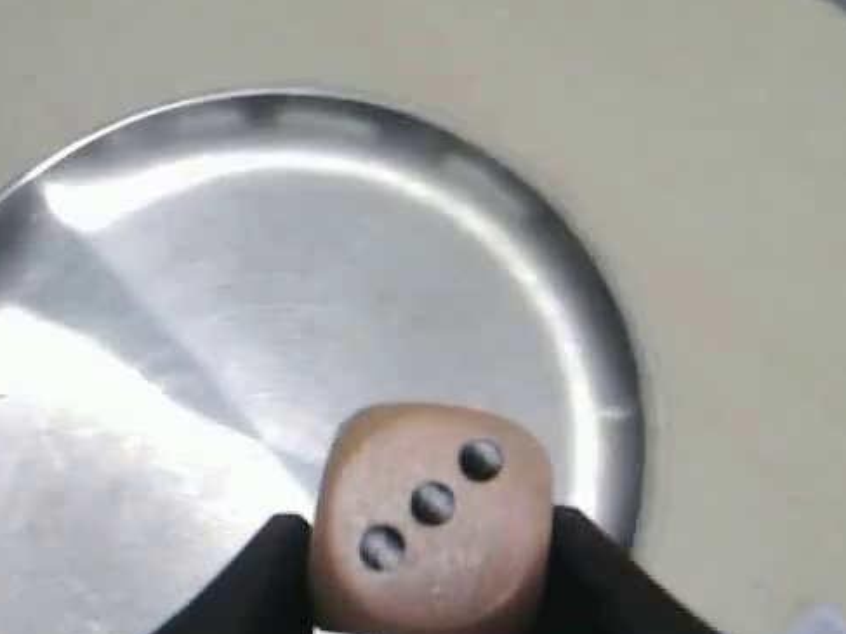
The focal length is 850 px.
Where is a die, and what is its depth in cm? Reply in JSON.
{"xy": [433, 532], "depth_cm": 10.4}
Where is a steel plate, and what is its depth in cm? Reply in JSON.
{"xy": [105, 428], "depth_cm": 28.7}
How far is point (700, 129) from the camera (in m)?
0.335
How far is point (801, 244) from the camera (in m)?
0.322
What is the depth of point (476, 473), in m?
0.108
